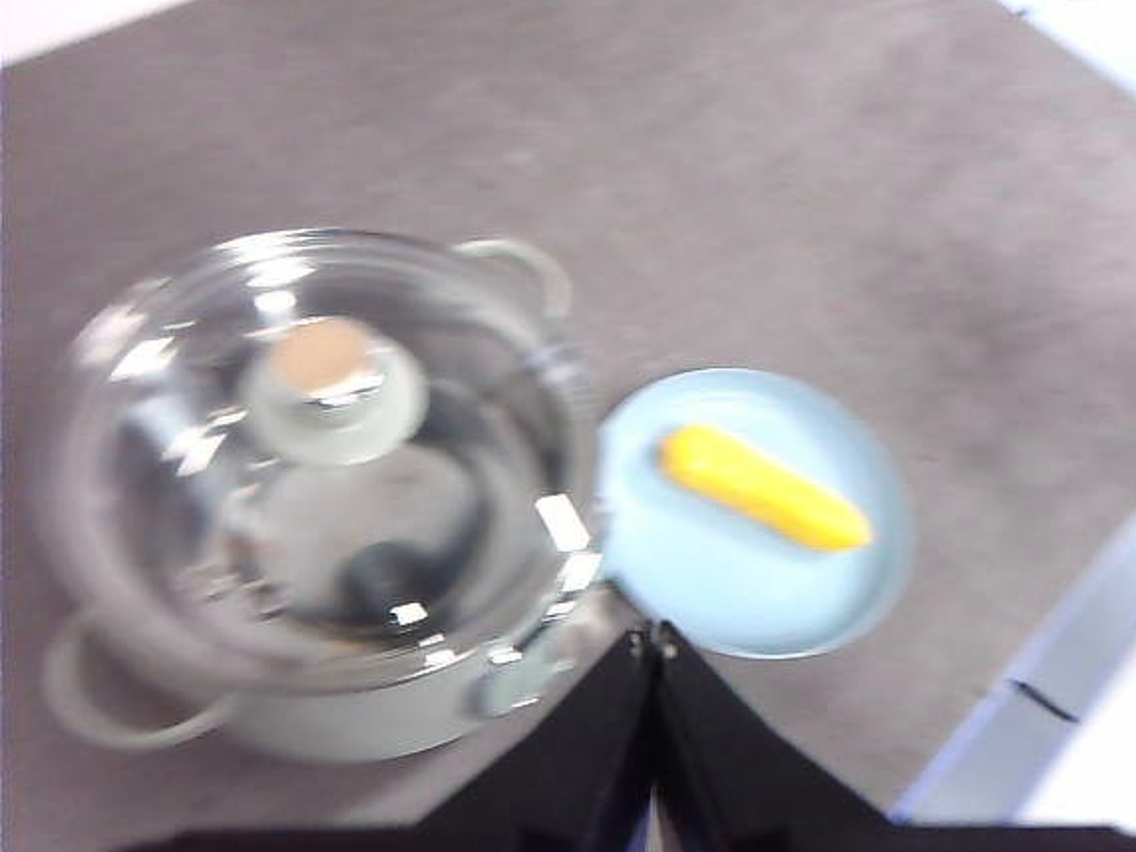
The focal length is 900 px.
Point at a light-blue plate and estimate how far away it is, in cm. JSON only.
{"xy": [745, 592], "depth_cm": 54.5}
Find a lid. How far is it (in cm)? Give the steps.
Location: (365, 379)
Endpoints: (52, 458), (591, 458)
Apparent size = 591 - 52 = 539 px
Physical size ≈ 22.9 cm
Depth = focal length · physical size / apparent size = 900 · 22.9 / 539 = 38.2 cm
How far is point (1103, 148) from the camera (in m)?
0.81
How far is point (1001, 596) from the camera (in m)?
0.58
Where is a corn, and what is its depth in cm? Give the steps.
Location: (709, 462)
Endpoints: (663, 439), (869, 542)
Apparent size = √((869 - 663)² + (542 - 439)²) = 230 px
Physical size ≈ 14.2 cm
Depth = focal length · physical size / apparent size = 900 · 14.2 / 230 = 55.6 cm
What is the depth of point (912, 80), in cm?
81.2
